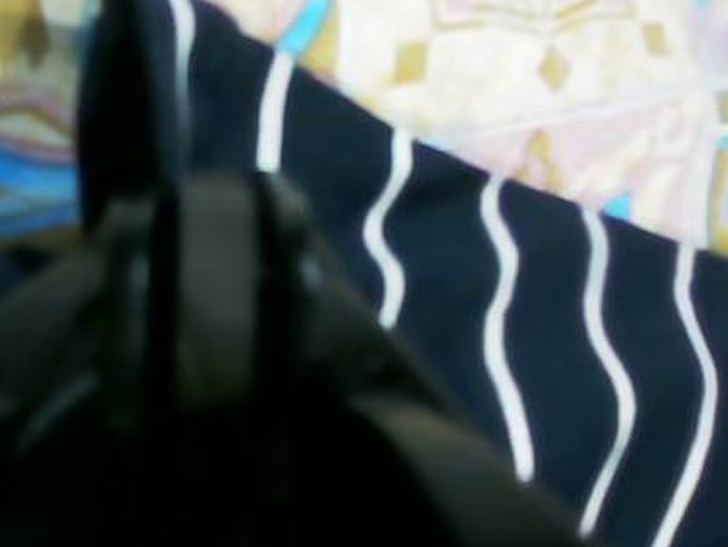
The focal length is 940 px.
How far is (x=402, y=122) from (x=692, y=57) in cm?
7.9

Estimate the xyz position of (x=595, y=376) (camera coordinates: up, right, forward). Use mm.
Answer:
(-20, 42, 187)

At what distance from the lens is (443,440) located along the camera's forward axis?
0.081m

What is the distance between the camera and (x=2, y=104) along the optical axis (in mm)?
135

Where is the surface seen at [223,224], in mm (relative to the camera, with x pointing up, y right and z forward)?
(5, -16, 104)

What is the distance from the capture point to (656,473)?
0.640 ft

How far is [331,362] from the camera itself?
3.51 inches

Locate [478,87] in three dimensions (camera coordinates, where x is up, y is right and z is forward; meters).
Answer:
(0.034, 0.020, 0.182)

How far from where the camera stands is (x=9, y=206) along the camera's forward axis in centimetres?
13.6

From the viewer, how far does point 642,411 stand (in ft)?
0.634

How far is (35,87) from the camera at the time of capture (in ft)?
0.451

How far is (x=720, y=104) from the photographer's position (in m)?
0.221

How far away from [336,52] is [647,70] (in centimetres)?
7.6

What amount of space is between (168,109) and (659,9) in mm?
119

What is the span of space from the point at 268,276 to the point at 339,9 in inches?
3.17

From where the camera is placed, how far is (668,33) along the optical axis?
0.212 metres
